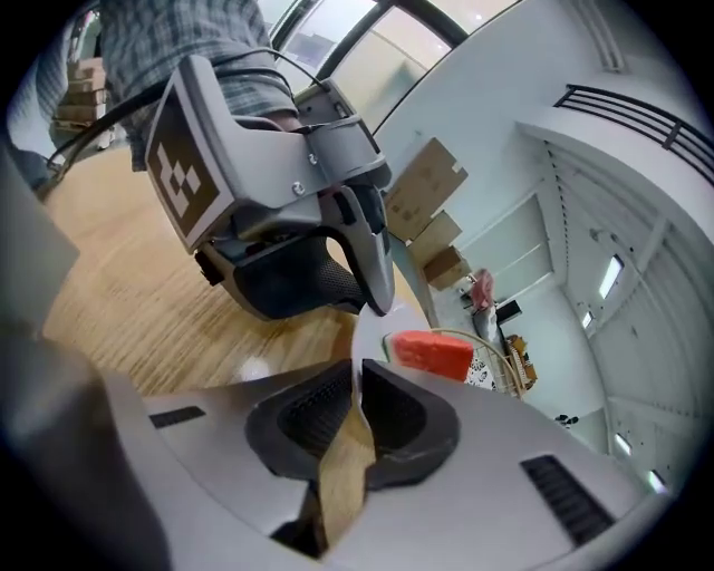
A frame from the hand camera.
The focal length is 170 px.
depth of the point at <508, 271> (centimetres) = 340
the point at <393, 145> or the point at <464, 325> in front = point at <393, 145>
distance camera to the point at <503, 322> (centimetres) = 397
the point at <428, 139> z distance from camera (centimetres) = 158
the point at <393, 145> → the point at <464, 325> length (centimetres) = 324
